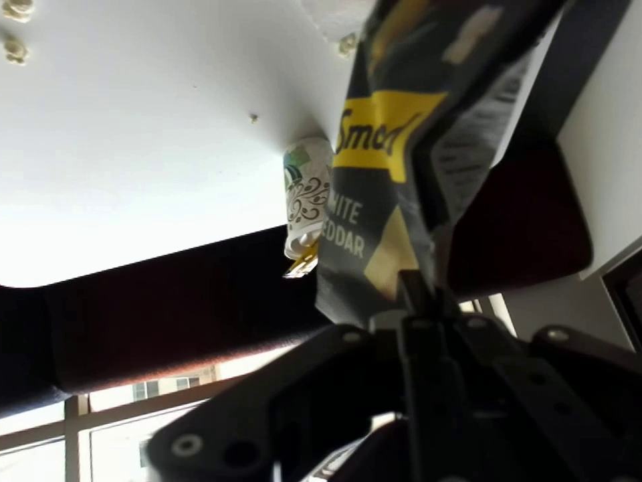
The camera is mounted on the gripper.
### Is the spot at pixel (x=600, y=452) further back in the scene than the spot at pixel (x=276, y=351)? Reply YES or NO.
NO.

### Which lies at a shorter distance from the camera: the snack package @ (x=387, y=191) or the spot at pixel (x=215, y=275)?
The snack package @ (x=387, y=191).

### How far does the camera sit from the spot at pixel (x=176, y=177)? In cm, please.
57.7 centimetres.

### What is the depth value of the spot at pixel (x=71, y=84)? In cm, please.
41.7 centimetres.

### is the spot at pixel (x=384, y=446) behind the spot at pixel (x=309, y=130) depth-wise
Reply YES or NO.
NO.

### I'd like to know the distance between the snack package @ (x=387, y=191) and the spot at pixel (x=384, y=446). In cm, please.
8.8 centimetres.

